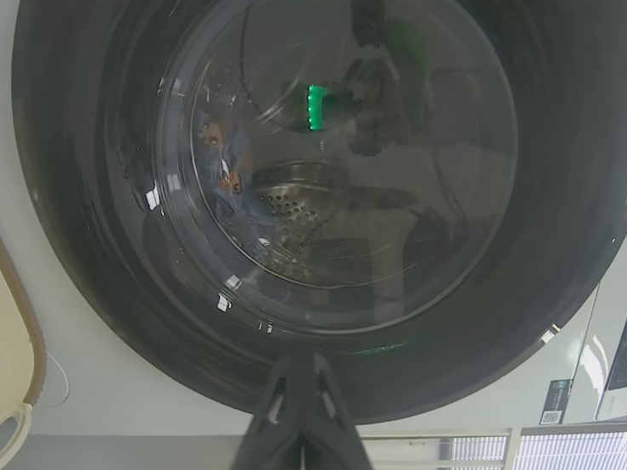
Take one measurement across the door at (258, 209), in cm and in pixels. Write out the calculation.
Physical size ≈ 44.8 cm
Endpoints: (35, 209), (625, 209)
Size in pixels = 625 − 35 = 590 px
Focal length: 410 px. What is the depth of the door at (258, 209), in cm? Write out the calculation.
Distance = focal length × physical size ÷ size in pixels = 410 × 44.8 ÷ 590 = 31.1 cm
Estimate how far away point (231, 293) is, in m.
0.398
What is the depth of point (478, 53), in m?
0.290
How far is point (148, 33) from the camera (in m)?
0.278
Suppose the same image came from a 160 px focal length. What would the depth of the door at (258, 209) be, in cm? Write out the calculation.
Distance = focal length × physical size ÷ size in pixels = 160 × 44.8 ÷ 590 = 12.1 cm
